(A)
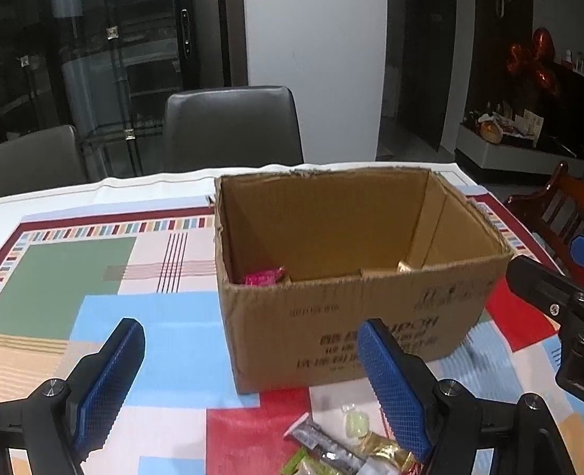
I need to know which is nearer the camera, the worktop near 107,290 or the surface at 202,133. worktop near 107,290
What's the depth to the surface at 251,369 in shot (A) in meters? 0.242
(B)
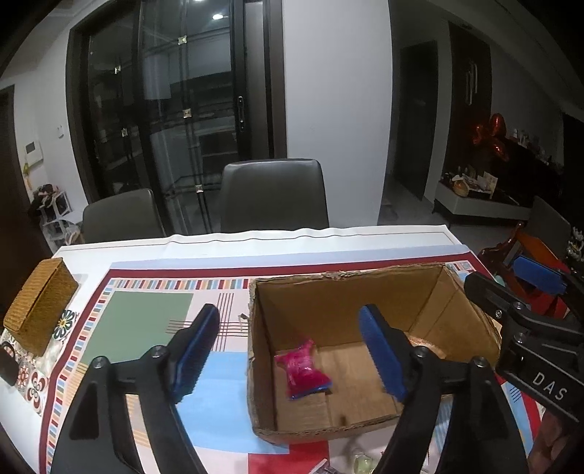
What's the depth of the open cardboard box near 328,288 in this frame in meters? 0.228
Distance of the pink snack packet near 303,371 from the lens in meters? 0.241
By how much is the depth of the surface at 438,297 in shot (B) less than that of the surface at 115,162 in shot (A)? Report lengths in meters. 1.216
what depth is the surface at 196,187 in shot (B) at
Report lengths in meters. 1.373
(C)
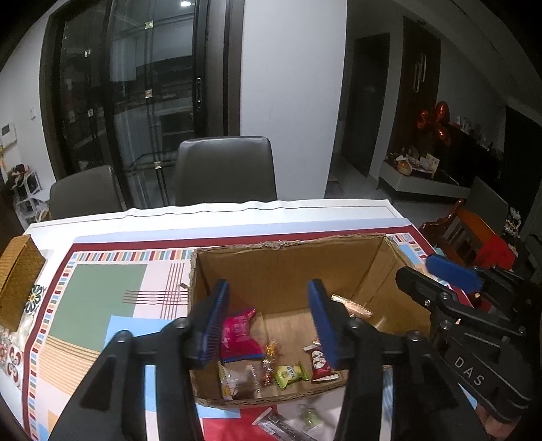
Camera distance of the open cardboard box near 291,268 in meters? 0.239
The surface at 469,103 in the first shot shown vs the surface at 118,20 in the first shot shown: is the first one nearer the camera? No
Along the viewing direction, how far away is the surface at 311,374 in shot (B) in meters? 0.239
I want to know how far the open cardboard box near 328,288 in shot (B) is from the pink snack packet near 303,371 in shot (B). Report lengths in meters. 0.108
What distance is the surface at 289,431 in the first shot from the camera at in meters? 0.244
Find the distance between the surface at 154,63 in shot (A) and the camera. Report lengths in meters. 1.183
